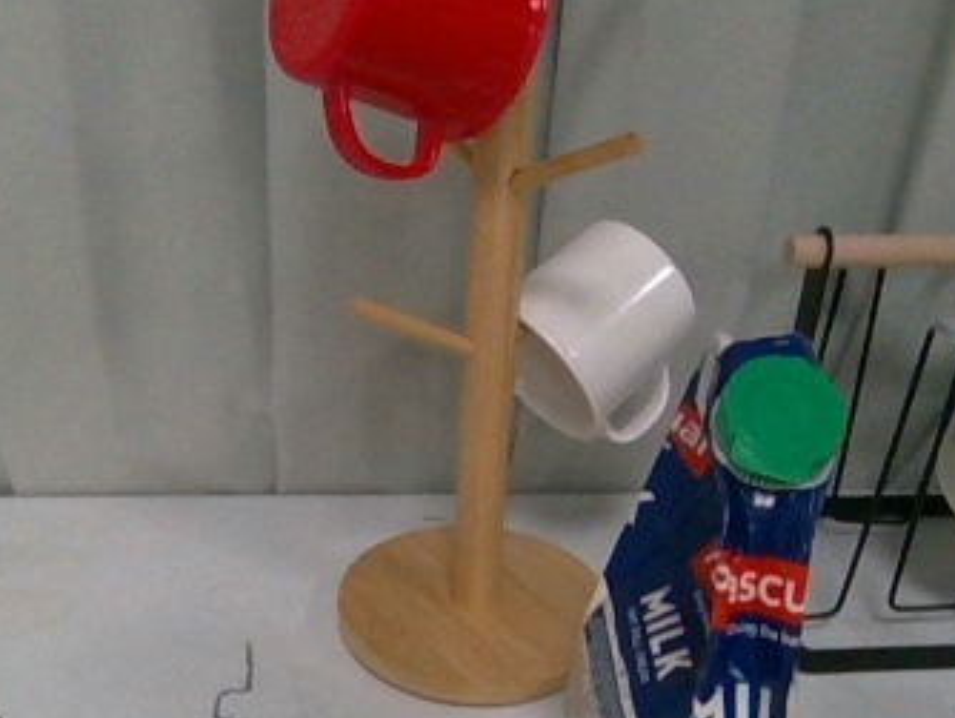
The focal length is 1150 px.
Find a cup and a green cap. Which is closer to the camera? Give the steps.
Cup: pixel (604, 310), depth: about 45.1 cm
Green cap: pixel (784, 416), depth: about 27.1 cm
Compare the depths: 27.1 < 45.1
Closer to the camera: green cap
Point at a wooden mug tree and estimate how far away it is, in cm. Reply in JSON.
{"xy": [464, 610], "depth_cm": 51.4}
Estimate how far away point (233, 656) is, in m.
0.509
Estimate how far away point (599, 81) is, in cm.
47.9
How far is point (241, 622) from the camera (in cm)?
52.9
